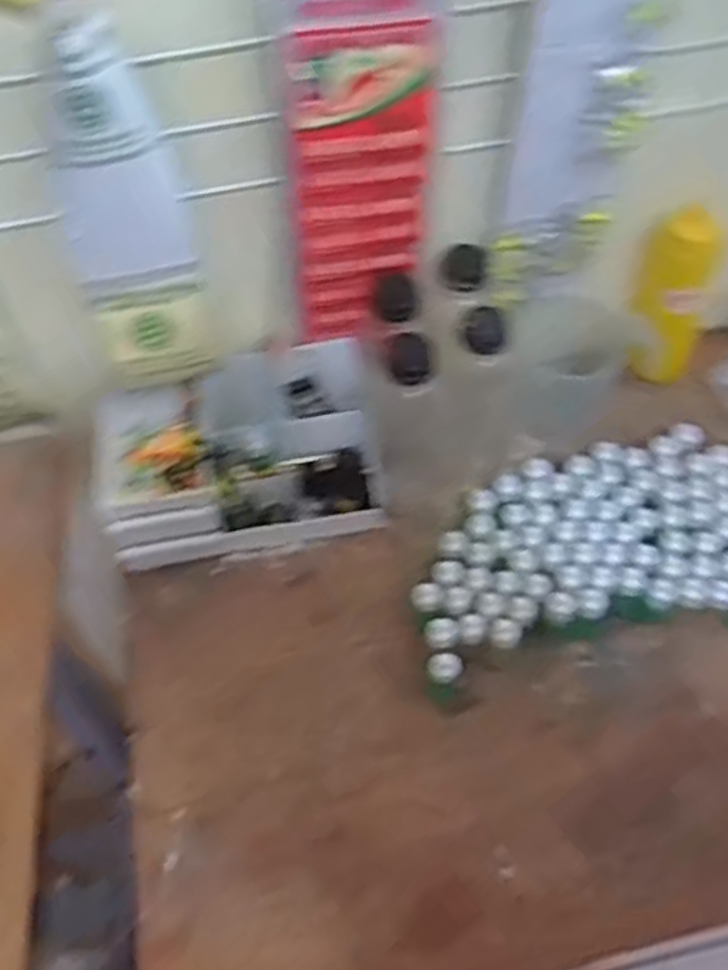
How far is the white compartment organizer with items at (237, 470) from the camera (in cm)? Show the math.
Endpoints: (95, 478), (369, 432)
Actual span: about 24.7 cm
Span in pixels = sqrt((369 - 95)^2 + (478 - 432)^2) = 278 px
Focal length: about 920 px
Depth = focal length * actual span / span in pixels = 920 * 24.7 / 278 = 81.7 cm
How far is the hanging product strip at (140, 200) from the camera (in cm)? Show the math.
Endpoints: (84, 15), (159, 384)
Actual span: about 27.4 cm
Span in pixels = sqrt((159 - 84)^2 + (384 - 15)^2) = 377 px
Depth = focal length * actual span / span in pixels = 920 * 27.4 / 377 = 66.9 cm
